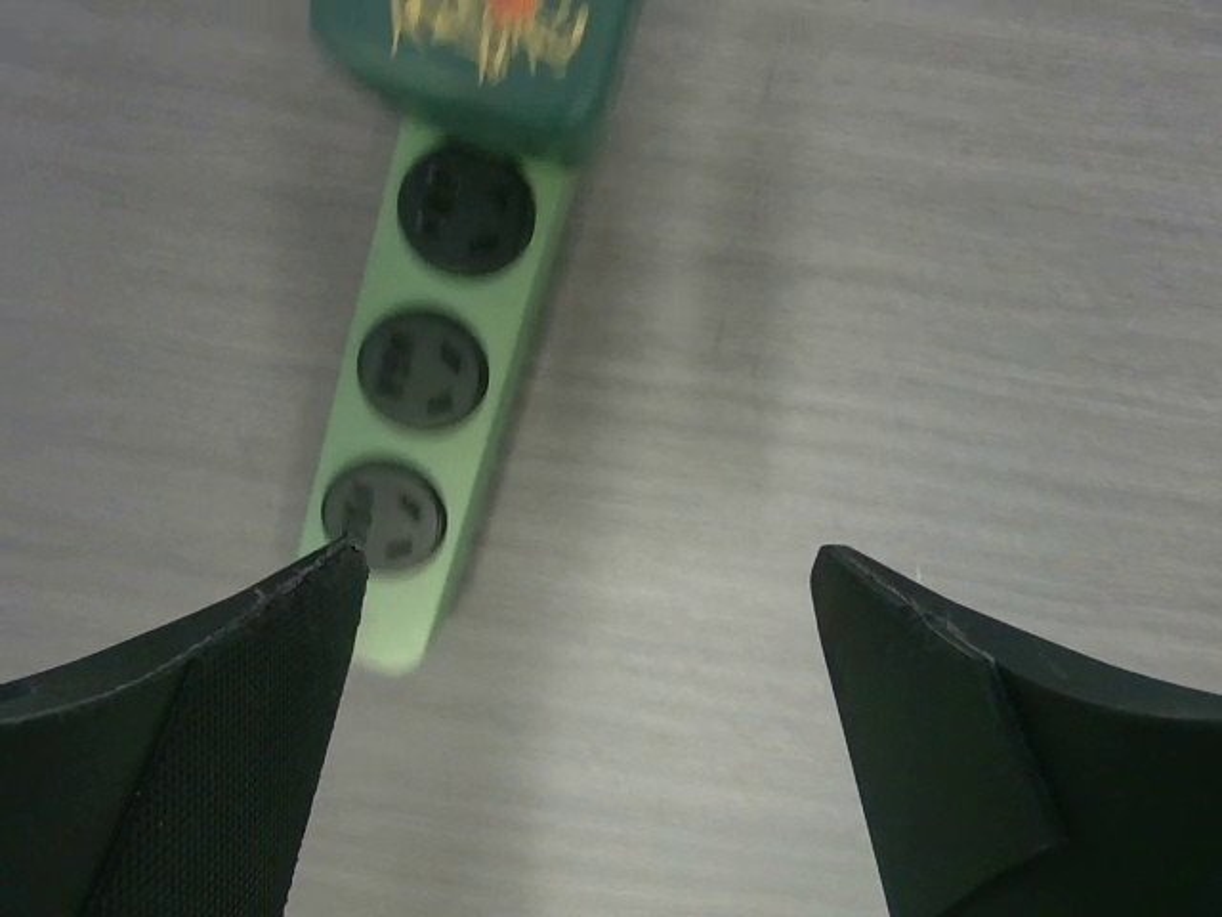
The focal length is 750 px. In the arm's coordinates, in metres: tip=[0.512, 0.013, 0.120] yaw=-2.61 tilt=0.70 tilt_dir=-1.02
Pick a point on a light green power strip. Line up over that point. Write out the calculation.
Light green power strip: pixel (443, 409)
Where the gripper would land: (603, 464)
Error right in the picture ≈ -0.045 m
Error up in the picture ≈ 0.021 m
Picture right, in the arm's axes = (cos(yaw), sin(yaw)) = (cos(-2.61), sin(-2.61)) = (-0.862, -0.507)
Picture up, in the arm's axes = (-sin(yaw), cos(yaw)) = (0.507, -0.862)
Move = error right × picture right + error up × picture up = -0.045 × (-0.862, -0.507) + 0.021 × (0.507, -0.862) = (0.049, 0.005) m
Target = tip + move = (0.512, 0.013) + (0.049, 0.005) = (0.561, 0.018) m
Length of the move = √(0.049² + 0.005²) = 0.049 m
Already lined up (within 0.02 m)? 0.049 ≥ 0.02, so no
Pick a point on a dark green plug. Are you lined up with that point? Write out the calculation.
Dark green plug: pixel (485, 48)
Where the gripper would land: (603, 464)
Error right in the picture ≈ -0.021 m
Error up in the picture ≈ 0.096 m
Picture right, in the arm's axes = (cos(yaw), sin(yaw)) = (cos(-2.61), sin(-2.61)) = (-0.862, -0.507)
Picture up, in the arm's axes = (-sin(yaw), cos(yaw)) = (0.507, -0.862)
Move = error right × picture right + error up × picture up = -0.021 × (-0.862, -0.507) + 0.096 × (0.507, -0.862) = (0.067, -0.072) m
Target = tip + move = (0.512, 0.013) + (0.067, -0.072) = (0.579, -0.059) m
Length of the move = √(0.067² + (-0.072)²) = 0.098 m
Lined up (within 0.02 m)? 0.098 ≥ 0.02, so no
